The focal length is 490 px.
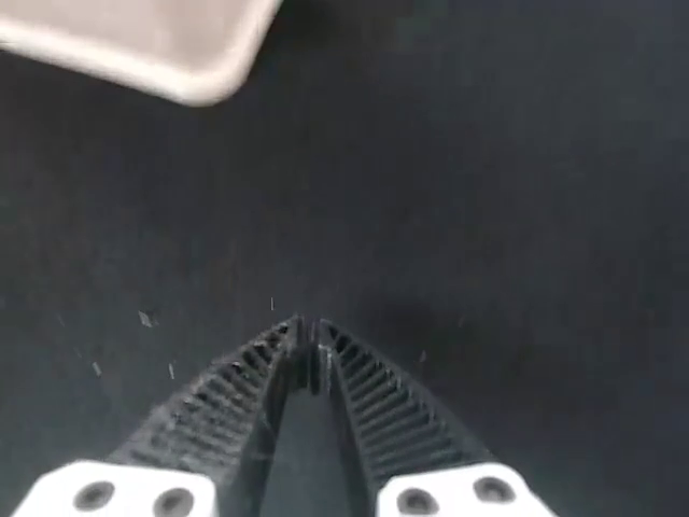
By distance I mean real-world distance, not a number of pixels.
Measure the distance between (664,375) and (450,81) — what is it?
0.374ft

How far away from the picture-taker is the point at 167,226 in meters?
0.164

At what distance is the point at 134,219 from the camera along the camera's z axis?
16.5cm

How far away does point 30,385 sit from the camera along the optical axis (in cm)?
16.4

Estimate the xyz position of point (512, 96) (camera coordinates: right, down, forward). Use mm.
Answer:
(57, -50, 159)

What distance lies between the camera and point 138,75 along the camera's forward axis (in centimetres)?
16.1

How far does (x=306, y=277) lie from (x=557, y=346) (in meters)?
0.082

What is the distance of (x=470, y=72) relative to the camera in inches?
6.32

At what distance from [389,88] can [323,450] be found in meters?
0.119

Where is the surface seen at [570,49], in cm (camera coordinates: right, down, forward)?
(7.5, -6.5, 15.9)

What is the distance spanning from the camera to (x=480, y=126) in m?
0.159

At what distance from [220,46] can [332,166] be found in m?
0.054

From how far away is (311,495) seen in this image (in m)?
0.155

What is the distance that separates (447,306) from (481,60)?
81 mm

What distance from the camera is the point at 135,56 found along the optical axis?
0.535 feet

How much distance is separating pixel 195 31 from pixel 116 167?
52 mm

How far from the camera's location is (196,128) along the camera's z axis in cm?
16.5

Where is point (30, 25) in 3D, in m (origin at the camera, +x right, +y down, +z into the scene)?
(-0.105, -0.078, 0.167)
